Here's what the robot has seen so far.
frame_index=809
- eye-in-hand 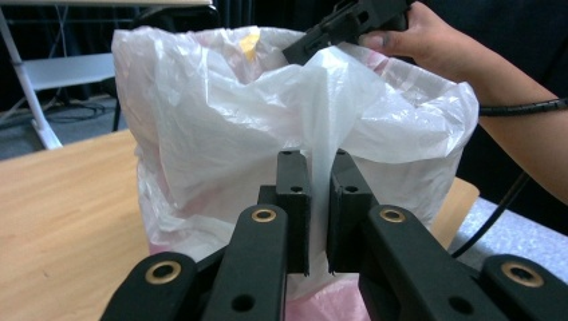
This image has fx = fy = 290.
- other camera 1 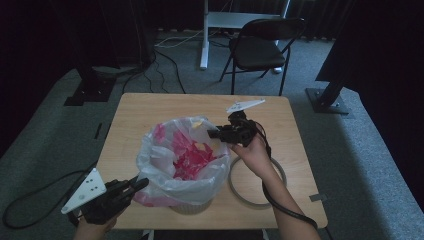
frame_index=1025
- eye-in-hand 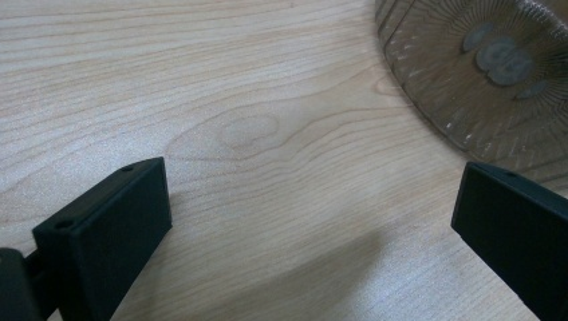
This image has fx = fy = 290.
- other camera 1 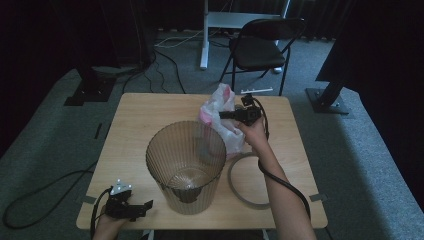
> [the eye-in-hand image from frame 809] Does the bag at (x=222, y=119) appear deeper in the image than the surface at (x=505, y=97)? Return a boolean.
False
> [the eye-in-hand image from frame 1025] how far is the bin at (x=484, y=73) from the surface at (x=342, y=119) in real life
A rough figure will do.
About 56 mm.
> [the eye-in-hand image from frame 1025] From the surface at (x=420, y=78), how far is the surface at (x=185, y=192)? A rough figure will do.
About 114 mm.
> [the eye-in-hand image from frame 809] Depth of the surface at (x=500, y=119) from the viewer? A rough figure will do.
About 294 mm.
